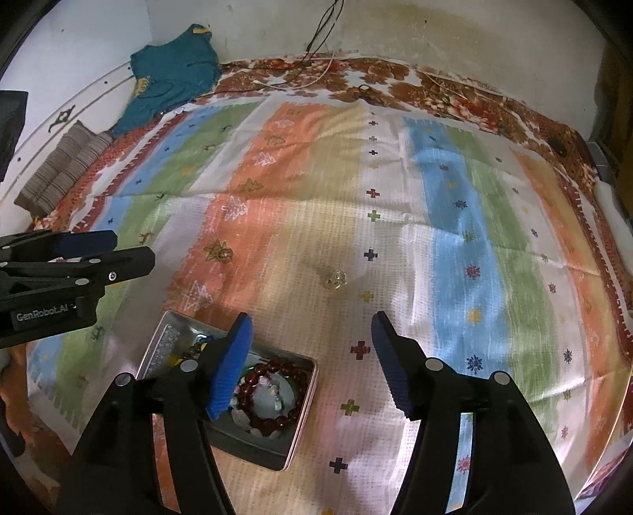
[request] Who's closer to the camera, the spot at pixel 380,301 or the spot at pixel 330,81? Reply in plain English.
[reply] The spot at pixel 380,301 is nearer.
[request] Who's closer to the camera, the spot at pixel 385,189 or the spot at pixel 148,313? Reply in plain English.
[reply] The spot at pixel 148,313 is nearer.
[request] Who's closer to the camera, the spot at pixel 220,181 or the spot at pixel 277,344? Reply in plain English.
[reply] The spot at pixel 277,344 is nearer.
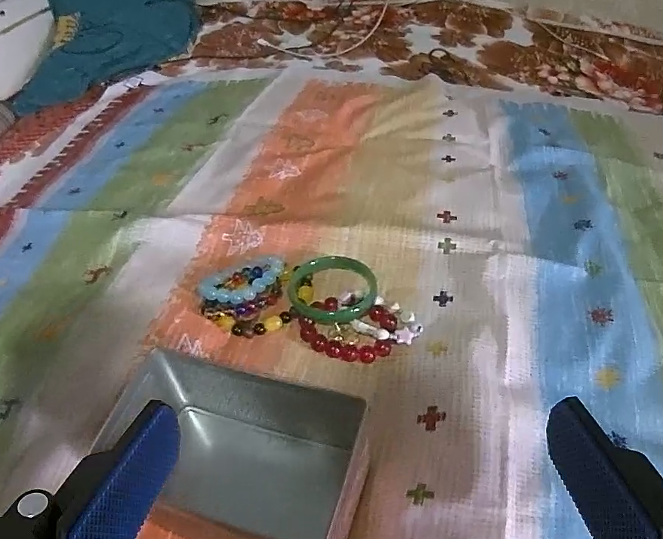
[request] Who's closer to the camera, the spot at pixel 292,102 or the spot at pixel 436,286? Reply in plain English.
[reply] The spot at pixel 436,286 is nearer.
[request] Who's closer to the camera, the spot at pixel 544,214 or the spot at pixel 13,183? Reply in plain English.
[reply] The spot at pixel 544,214 is nearer.
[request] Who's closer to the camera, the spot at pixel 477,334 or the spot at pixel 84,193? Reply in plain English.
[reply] The spot at pixel 477,334 is nearer.
